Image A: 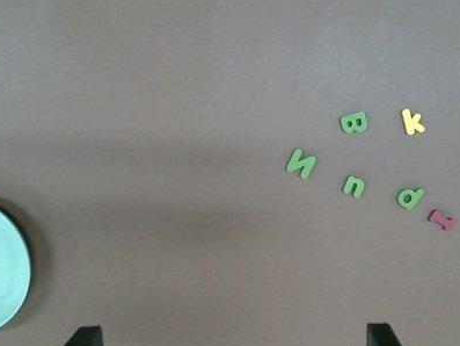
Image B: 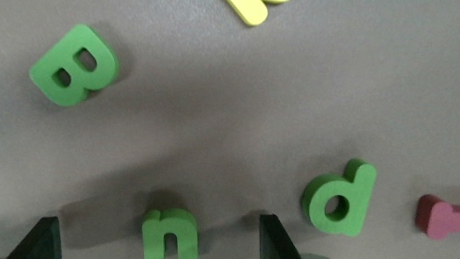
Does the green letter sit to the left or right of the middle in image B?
left
